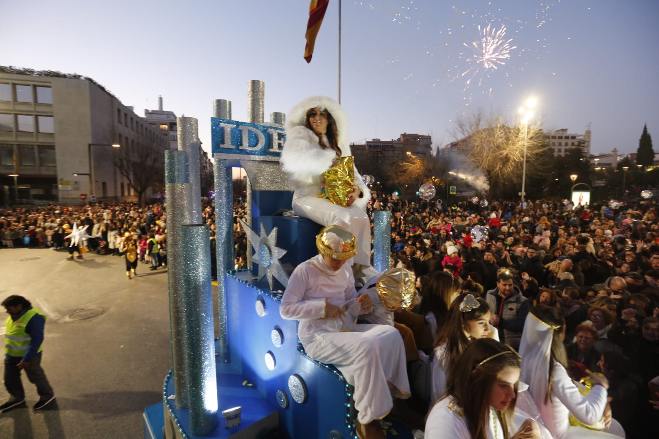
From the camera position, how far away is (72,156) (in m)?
31.3

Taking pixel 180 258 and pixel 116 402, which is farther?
pixel 116 402

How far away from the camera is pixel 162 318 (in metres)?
8.38

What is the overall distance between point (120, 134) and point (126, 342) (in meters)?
38.1

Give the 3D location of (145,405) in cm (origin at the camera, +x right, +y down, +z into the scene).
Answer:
(-272, 275, 498)

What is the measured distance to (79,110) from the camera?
102 feet

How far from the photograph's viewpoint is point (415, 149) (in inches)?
1873

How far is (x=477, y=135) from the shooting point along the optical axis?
30016mm

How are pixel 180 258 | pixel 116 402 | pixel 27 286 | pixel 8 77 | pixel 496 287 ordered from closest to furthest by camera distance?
pixel 180 258
pixel 116 402
pixel 496 287
pixel 27 286
pixel 8 77

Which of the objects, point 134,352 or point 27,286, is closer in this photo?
point 134,352

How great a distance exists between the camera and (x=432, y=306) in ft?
9.92

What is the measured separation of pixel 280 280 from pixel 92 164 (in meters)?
35.9

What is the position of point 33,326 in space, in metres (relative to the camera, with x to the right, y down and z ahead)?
(-4.22, 1.53, 4.79)

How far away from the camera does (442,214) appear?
1567cm

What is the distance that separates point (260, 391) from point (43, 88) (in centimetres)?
4011

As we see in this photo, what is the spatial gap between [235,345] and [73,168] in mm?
35742

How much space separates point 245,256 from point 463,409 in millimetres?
9769

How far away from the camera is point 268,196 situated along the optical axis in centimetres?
440

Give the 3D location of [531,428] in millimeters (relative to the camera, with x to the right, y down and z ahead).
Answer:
(1036, 1073, 1730)

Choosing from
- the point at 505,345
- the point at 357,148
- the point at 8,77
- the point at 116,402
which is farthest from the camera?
the point at 357,148

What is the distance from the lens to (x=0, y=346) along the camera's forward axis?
6.98 metres

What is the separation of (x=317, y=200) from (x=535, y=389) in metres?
2.39

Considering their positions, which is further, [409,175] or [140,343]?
[409,175]
